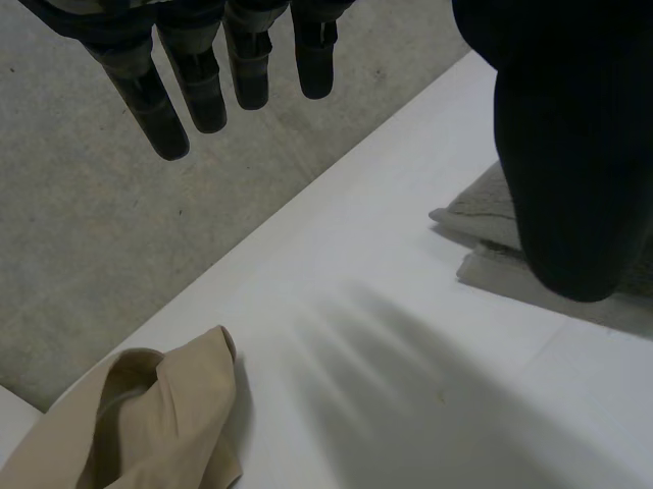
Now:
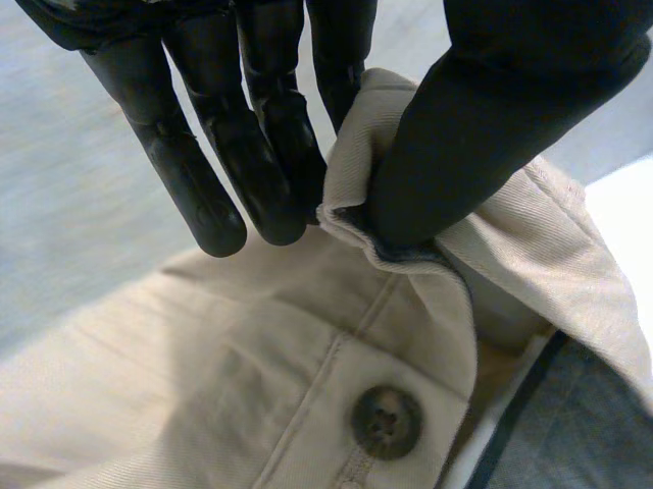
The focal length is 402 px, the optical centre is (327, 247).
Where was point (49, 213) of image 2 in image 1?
out of view
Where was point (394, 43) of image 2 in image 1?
out of view
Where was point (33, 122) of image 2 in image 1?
out of view
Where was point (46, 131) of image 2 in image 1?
out of view
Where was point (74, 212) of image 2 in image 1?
out of view
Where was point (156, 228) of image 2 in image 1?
[73, 168]
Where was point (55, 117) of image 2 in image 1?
out of view
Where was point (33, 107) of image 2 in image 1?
out of view
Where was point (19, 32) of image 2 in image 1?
out of view
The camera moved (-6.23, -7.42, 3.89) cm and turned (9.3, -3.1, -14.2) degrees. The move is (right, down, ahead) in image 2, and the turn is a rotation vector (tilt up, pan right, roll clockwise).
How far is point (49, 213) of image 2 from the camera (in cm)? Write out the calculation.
Match in image 1: out of view, so can't triangulate
Depth ≈ 52.5 cm
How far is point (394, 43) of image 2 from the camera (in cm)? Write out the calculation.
Match in image 1: out of view, so can't triangulate
Depth ≈ 62.8 cm
